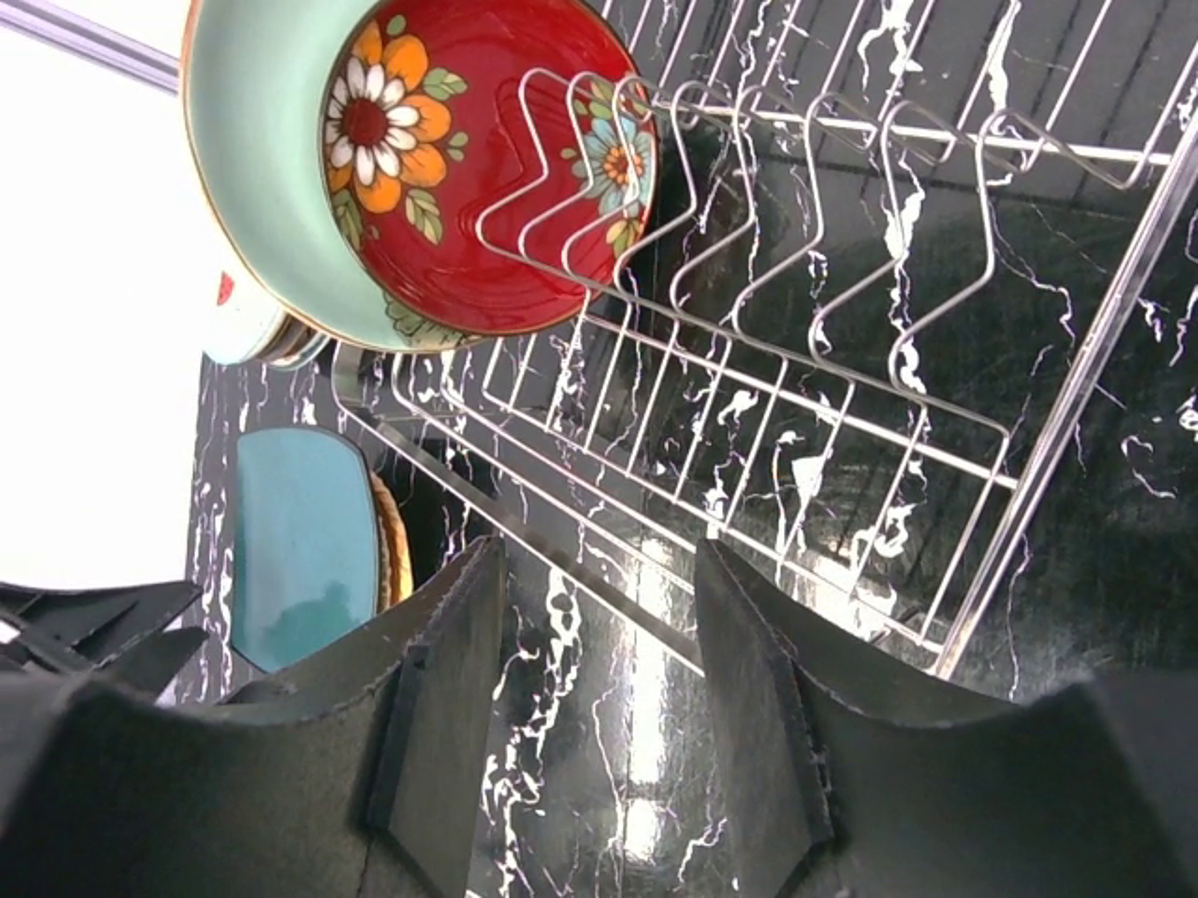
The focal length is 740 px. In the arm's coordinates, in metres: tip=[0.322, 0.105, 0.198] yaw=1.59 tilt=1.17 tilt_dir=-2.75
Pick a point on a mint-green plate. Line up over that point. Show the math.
Mint-green plate: at (255, 60)
Going straight down, the gripper lands at: (908, 560)
Error right in the image ≈ -0.166 m
Error up in the image ≈ 0.193 m
Image right, in the arm's axes = (cos(yaw), sin(yaw)) = (cos(1.59), sin(1.59)) = (-0.019, 1.000)
Image up, in the arm's axes = (-sin(yaw), cos(yaw)) = (-1.000, -0.019)
Move = error right × image right + error up × image up = -0.166 × (-0.019, 1.000) + 0.193 × (-1.000, -0.019) = (-0.190, -0.170) m
Target = tip + move = (0.322, 0.105) + (-0.190, -0.170) = (0.132, -0.065) m
Length of the move = √((-0.190)² + (-0.170)²) = 0.255 m
Lined up before moving (within 0.02 m)? 0.255 ≥ 0.02, so no
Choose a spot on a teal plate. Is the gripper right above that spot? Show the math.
Teal plate: at (306, 543)
Going straight down, the gripper lands at: (908, 560)
Error right in the image ≈ -0.392 m
Error up in the image ≈ 0.020 m
Image right, in the arm's axes = (cos(yaw), sin(yaw)) = (cos(1.59), sin(1.59)) = (-0.019, 1.000)
Image up, in the arm's axes = (-sin(yaw), cos(yaw)) = (-1.000, -0.019)
Move = error right × image right + error up × image up = -0.392 × (-0.019, 1.000) + 0.020 × (-1.000, -0.019) = (-0.013, -0.392) m
Target = tip + move = (0.322, 0.105) + (-0.013, -0.392) = (0.309, -0.287) m
Length of the move = √((-0.013)² + (-0.392)²) = 0.392 m
Lined up (within 0.02 m)? 0.392 ≥ 0.02, so no
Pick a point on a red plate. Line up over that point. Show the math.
Red plate: at (425, 139)
Going straight down, the gripper lands at: (908, 560)
Error right in the image ≈ -0.155 m
Error up in the image ≈ 0.189 m
Image right, in the arm's axes = (cos(yaw), sin(yaw)) = (cos(1.59), sin(1.59)) = (-0.019, 1.000)
Image up, in the arm's axes = (-sin(yaw), cos(yaw)) = (-1.000, -0.019)
Move = error right × image right + error up × image up = -0.155 × (-0.019, 1.000) + 0.189 × (-1.000, -0.019) = (-0.186, -0.159) m
Target = tip + move = (0.322, 0.105) + (-0.186, -0.159) = (0.136, -0.054) m
Length of the move = √((-0.186)² + (-0.159)²) = 0.245 m
Lined up before moving (within 0.02 m)? 0.245 ≥ 0.02, so no
